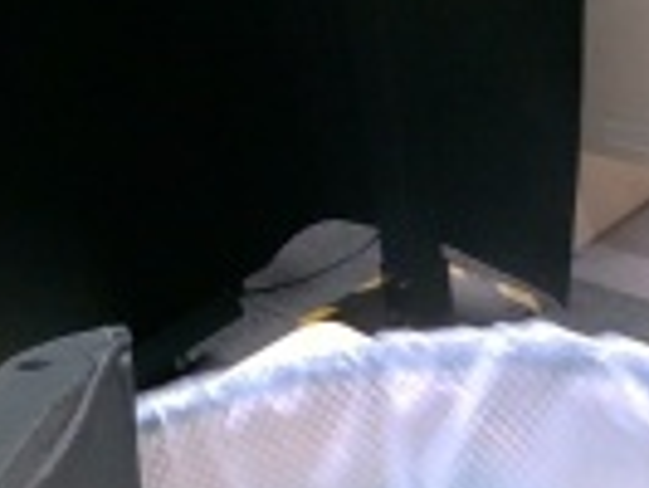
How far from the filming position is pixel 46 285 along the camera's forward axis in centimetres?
158.2

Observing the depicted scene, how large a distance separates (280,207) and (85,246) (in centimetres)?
38.7

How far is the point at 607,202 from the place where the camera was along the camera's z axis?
2244 mm

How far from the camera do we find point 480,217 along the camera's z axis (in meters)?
1.773

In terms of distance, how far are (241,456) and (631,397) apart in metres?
0.098

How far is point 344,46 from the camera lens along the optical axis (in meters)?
1.816

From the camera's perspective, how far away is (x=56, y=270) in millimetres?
1591

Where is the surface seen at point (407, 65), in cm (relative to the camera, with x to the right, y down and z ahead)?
(14.0, -29.0, 176.9)

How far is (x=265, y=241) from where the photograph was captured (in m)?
1.875

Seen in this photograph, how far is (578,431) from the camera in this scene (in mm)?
248

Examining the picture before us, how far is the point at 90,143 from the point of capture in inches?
62.46

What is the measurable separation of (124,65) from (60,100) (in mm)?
116

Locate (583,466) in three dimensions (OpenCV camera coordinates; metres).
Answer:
(0.063, 0.054, 0.251)

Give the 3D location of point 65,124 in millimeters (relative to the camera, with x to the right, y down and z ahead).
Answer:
(-364, -167, 1547)

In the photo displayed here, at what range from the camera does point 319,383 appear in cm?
26.2
